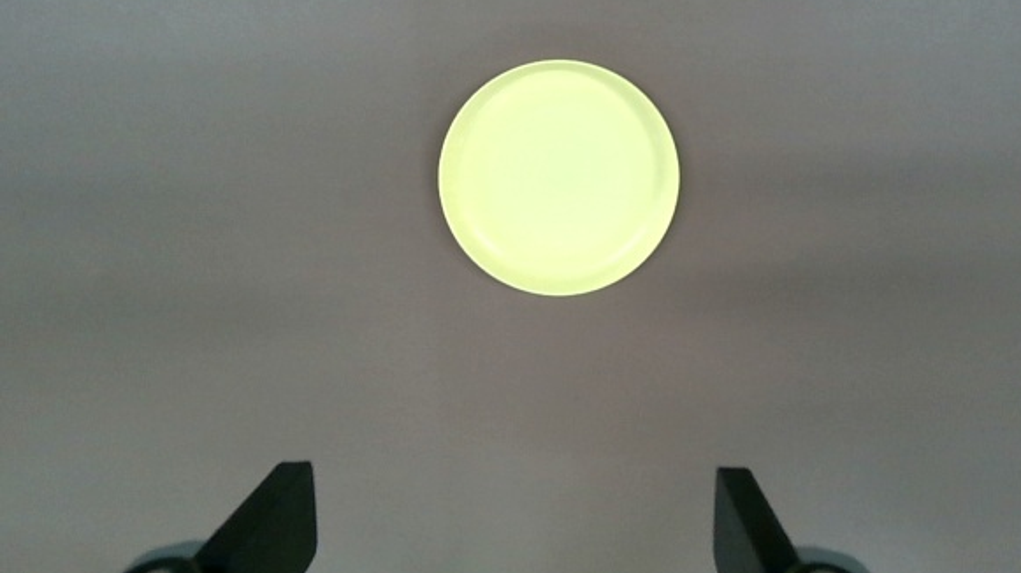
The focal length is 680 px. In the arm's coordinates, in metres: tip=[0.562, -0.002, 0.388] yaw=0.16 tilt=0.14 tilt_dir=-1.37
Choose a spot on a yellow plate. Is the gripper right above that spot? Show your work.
Yellow plate: at (559, 164)
Going straight down, the gripper lands at: (544, 186)
Error right in the picture ≈ 0.012 m
Error up in the picture ≈ 0.017 m
Picture right, in the arm's axes = (cos(yaw), sin(yaw)) = (cos(0.16), sin(0.16)) = (0.987, 0.159)
Picture up, in the arm's axes = (-sin(yaw), cos(yaw)) = (-0.159, 0.987)
Move = error right × picture right + error up × picture up = 0.012 × (0.987, 0.159) + 0.017 × (-0.159, 0.987) = (0.009, 0.019) m
Target = tip + move = (0.562, -0.002) + (0.009, 0.019) = (0.571, 0.017) m
Distance to move = √(0.009² + 0.019²) = 0.021 m
Lined up (within 0.02 m)? 0.021 ≥ 0.02, so no
